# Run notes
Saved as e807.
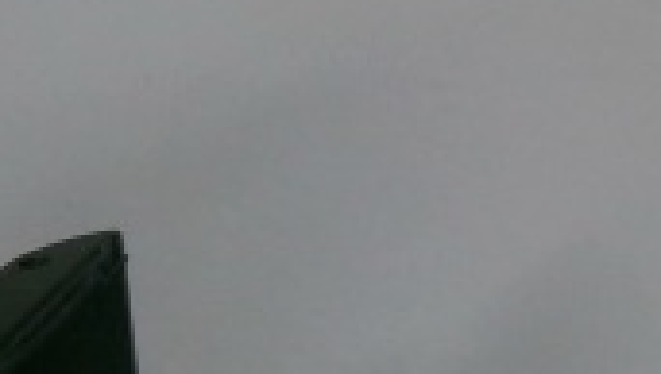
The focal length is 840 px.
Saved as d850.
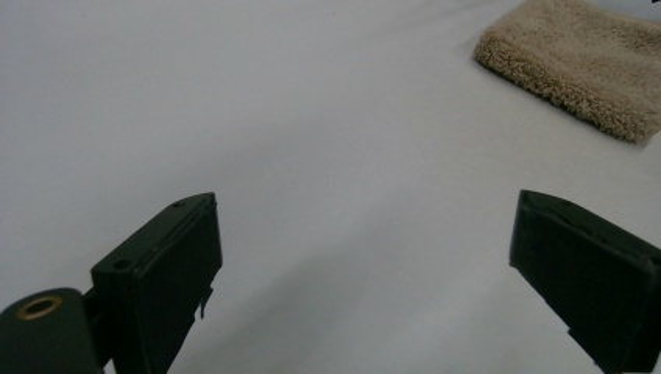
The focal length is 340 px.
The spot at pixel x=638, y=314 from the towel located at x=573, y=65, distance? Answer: Around 9.2in
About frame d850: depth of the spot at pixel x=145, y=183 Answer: Around 6.5in
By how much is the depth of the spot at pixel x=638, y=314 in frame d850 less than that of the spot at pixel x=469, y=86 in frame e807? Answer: 5.1in
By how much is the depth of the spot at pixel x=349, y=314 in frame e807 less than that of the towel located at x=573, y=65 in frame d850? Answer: 3.2in
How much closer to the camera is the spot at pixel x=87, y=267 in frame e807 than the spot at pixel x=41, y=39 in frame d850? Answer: 5.2in
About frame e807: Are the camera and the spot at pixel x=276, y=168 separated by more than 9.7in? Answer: No
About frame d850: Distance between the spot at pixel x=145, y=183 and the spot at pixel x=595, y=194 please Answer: Around 9.5in
